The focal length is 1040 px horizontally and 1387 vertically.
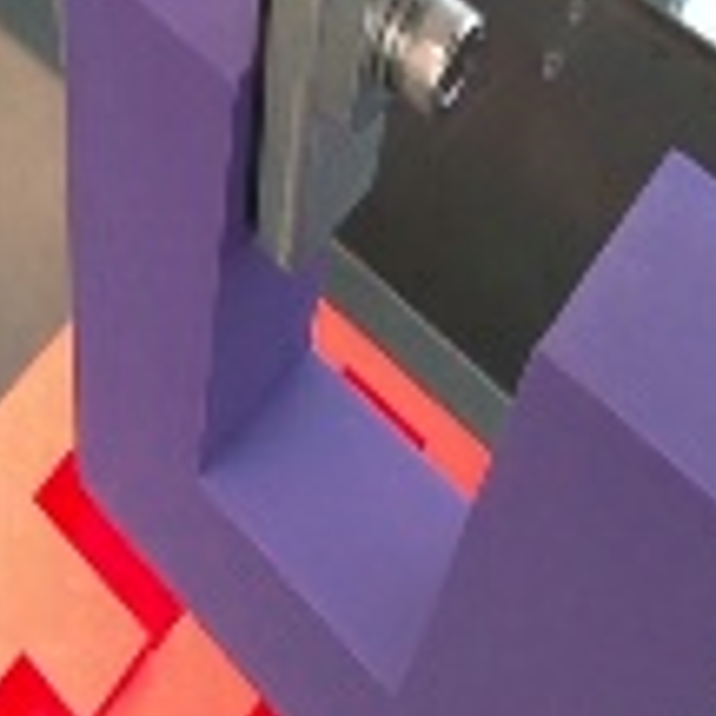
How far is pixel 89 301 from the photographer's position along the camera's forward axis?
17.0 centimetres

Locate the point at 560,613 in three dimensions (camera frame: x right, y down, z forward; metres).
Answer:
(0.023, 0.023, 0.131)

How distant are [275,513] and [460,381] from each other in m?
0.328

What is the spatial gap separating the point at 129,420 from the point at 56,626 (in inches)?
8.08

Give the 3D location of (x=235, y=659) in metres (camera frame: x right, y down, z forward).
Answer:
(-0.024, 0.043, 0.199)

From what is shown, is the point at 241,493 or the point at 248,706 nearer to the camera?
the point at 241,493

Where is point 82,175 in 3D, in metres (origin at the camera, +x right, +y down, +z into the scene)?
(-0.042, -0.021, 0.154)

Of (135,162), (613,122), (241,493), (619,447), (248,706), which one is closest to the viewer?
(619,447)

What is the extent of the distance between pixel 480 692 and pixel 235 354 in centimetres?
5.2

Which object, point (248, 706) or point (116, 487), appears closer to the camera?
point (116, 487)

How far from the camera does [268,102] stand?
128 mm

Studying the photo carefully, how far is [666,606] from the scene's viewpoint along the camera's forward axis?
0.119 m

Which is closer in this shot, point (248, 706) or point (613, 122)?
point (248, 706)

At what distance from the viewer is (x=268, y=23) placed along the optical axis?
12.7 cm

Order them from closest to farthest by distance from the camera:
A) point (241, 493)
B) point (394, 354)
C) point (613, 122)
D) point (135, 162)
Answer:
1. point (135, 162)
2. point (241, 493)
3. point (613, 122)
4. point (394, 354)

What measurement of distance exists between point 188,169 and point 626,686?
0.235 feet

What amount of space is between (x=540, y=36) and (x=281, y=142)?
1.067ft

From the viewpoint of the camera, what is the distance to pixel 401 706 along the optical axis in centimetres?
16.6

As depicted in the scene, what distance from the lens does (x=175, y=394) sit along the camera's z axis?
166 mm

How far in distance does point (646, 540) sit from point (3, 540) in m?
0.304

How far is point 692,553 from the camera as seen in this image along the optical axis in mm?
113

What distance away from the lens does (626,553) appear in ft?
0.391

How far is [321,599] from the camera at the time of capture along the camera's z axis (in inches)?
6.75
